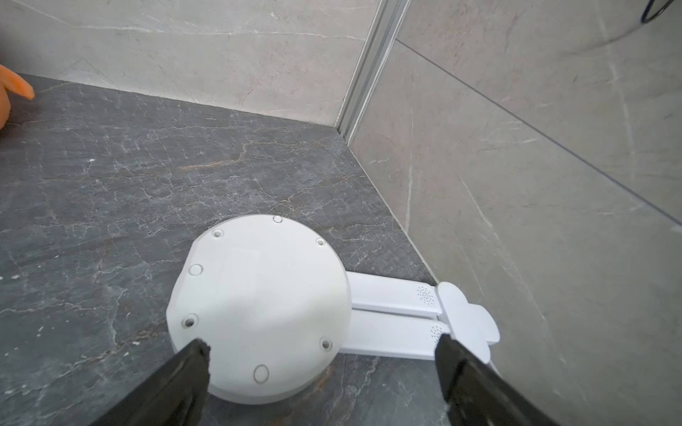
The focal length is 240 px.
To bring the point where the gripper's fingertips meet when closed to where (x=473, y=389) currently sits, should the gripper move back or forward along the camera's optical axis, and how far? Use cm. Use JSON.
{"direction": "back", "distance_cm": 2.1}

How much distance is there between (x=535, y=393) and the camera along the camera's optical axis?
0.272 metres

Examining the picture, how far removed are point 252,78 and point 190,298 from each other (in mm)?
388

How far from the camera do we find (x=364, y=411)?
18.6 cm

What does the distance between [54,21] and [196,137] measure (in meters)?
0.207

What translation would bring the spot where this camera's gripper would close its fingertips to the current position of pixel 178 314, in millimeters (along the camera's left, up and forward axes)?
(91, -6, 49)

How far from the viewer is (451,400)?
86 millimetres

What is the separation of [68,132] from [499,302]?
1.822ft

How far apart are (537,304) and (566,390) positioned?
8.3 centimetres

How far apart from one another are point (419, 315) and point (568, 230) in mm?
183

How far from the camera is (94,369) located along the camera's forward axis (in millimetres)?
152

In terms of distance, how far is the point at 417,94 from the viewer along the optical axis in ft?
1.371

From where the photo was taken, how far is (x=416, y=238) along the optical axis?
0.418m

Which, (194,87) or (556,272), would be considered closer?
(556,272)

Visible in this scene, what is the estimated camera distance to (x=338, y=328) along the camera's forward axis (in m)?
0.167

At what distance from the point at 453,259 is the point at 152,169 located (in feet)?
1.376

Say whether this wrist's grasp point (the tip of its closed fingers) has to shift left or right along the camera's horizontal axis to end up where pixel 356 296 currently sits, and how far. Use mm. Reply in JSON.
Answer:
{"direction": "right", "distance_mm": 25}

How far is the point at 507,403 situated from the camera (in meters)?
0.062

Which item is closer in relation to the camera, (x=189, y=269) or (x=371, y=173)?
(x=189, y=269)

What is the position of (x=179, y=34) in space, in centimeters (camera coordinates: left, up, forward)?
(21.9, 24.5, 35.1)

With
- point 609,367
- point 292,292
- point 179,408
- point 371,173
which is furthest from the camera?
point 371,173

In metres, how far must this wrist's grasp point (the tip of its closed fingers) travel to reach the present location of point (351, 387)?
0.129

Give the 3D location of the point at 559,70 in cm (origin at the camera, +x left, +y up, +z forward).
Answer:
(-25.0, 14.5, 25.8)

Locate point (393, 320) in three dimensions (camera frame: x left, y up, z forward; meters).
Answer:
(-0.059, -0.091, 0.217)

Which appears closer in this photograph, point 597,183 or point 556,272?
point 597,183

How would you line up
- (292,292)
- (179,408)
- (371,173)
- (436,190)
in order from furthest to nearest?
1. (371,173)
2. (436,190)
3. (292,292)
4. (179,408)

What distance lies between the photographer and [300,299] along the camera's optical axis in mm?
174
